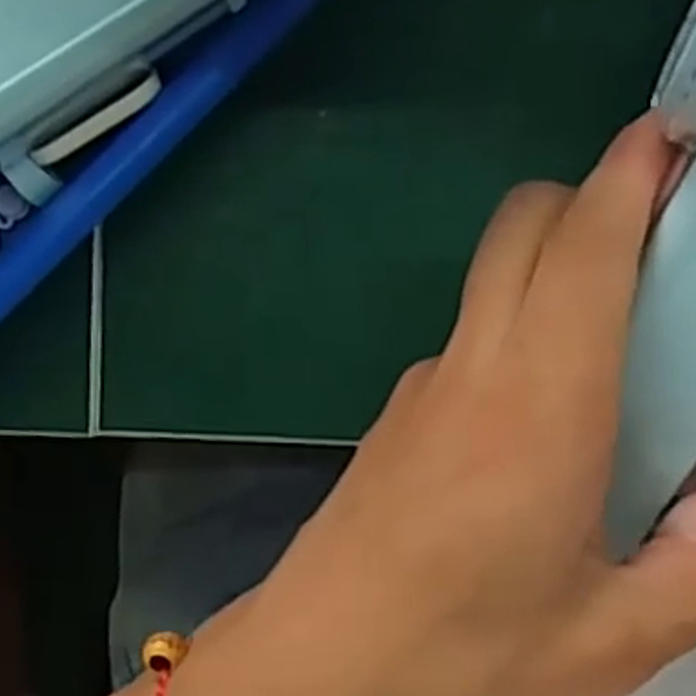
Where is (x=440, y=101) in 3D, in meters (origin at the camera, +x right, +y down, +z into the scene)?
(0.025, -0.067, 0.303)

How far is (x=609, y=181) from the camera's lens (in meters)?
0.215

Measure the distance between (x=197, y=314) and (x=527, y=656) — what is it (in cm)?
15.0

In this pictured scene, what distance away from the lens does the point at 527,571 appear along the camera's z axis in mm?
198

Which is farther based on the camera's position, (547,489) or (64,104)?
(64,104)

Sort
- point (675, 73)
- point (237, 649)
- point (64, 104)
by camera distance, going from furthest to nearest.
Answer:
point (64, 104), point (237, 649), point (675, 73)

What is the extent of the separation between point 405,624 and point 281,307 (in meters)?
0.129

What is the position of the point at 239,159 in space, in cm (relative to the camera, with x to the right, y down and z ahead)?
(-3.1, -5.3, 30.5)

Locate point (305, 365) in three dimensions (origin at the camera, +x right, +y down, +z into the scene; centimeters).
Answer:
(-1.3, 0.5, 31.1)

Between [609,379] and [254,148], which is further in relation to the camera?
[254,148]

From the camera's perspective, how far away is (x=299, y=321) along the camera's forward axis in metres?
0.311

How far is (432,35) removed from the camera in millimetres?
300

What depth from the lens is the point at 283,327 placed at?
1.022 feet

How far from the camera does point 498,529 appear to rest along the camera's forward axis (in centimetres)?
19.9

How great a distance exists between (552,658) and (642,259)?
0.251 ft

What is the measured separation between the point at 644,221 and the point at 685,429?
43 mm

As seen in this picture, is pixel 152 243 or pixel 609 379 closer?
pixel 609 379

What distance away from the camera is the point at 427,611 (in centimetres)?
20.2

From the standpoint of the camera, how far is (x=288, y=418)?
311mm

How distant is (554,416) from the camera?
0.196 meters

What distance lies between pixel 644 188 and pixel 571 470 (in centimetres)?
5.6

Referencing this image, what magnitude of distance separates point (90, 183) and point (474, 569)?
144 mm

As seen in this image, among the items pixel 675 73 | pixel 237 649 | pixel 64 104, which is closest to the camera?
pixel 675 73
